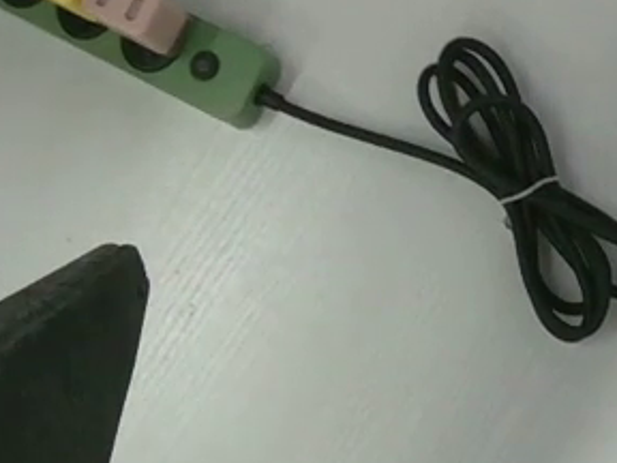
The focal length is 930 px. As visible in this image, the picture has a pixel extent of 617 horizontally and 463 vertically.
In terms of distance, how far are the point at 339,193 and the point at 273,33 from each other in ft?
0.333

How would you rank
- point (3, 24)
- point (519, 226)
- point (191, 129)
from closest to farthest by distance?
point (519, 226) < point (191, 129) < point (3, 24)

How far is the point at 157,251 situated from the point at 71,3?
0.147m

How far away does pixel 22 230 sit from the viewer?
0.568 meters

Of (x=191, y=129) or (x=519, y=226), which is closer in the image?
(x=519, y=226)

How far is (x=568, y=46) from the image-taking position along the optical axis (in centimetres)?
48.5

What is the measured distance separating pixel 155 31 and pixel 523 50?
196 mm

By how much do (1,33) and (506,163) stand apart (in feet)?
1.048

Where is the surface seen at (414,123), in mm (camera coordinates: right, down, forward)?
(59, -60, 506)

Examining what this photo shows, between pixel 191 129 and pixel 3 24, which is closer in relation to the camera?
pixel 191 129

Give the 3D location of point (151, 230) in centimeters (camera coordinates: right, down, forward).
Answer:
(-8.8, -0.2, 54.6)

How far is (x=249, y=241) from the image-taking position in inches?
20.86

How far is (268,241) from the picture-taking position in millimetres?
527

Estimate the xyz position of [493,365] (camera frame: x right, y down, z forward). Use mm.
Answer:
(99, 70, 490)

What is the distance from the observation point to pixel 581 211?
1.511 feet

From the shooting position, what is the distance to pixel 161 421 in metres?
0.539

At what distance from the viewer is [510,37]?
49.3 centimetres

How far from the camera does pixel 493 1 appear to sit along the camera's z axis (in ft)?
1.630

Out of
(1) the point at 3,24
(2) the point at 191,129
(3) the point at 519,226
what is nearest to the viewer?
(3) the point at 519,226

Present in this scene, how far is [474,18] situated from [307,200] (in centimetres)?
13.7

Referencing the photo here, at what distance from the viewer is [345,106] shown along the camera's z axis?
1.699 ft

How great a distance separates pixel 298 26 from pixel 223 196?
0.346 feet
